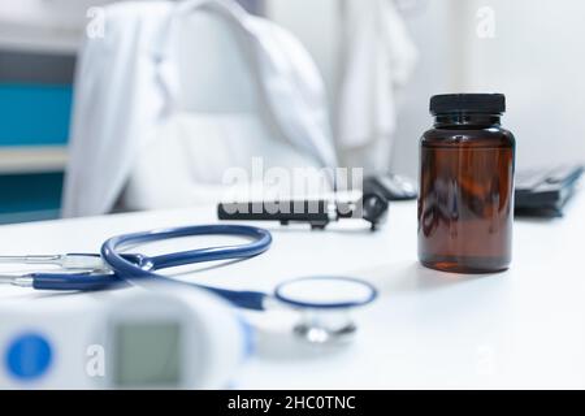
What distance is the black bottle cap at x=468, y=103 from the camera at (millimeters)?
That's 515mm.
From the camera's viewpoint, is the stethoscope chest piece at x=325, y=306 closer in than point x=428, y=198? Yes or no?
Yes.
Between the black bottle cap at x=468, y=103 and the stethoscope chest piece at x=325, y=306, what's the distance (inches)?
7.2in or so.
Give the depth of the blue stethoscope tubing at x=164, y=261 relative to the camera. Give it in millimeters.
The depth is 536mm.
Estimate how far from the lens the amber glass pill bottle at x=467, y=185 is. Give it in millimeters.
Depth: 525mm.
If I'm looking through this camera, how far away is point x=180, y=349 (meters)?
The depth is 0.356m.
